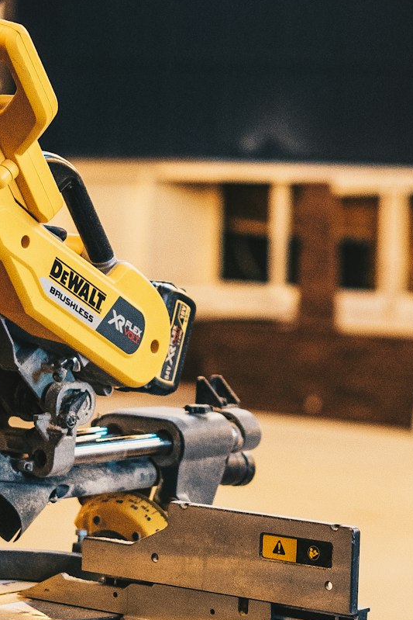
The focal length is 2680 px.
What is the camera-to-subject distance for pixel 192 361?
17.8 m

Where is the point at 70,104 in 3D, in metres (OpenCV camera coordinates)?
(-1.07, -1.62, 21.11)

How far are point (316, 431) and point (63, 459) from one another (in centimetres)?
1096

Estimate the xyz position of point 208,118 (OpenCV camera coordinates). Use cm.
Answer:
(2, -147, 2060)

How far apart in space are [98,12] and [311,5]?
5.97 feet

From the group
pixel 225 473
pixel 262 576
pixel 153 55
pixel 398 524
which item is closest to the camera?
pixel 262 576

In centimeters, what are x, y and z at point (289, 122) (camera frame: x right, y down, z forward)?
(63, -143, 2041)

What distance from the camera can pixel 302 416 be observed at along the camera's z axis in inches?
661

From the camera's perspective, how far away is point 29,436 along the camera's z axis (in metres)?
5.16

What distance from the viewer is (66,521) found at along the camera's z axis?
1160 centimetres

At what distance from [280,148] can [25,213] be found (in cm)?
1556

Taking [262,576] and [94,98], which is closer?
[262,576]

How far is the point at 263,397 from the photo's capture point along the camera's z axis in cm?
1698

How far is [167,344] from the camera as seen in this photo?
5.59 meters

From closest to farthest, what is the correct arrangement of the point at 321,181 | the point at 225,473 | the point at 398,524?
1. the point at 225,473
2. the point at 398,524
3. the point at 321,181

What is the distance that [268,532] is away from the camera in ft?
15.6

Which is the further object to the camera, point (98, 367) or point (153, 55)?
point (153, 55)

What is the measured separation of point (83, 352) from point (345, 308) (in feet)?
41.9

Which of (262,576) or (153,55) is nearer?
(262,576)

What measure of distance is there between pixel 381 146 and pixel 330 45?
2.80 feet

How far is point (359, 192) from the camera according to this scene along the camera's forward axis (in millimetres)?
17900

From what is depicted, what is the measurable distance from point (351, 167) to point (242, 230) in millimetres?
1258

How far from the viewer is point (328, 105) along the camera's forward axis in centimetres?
2024
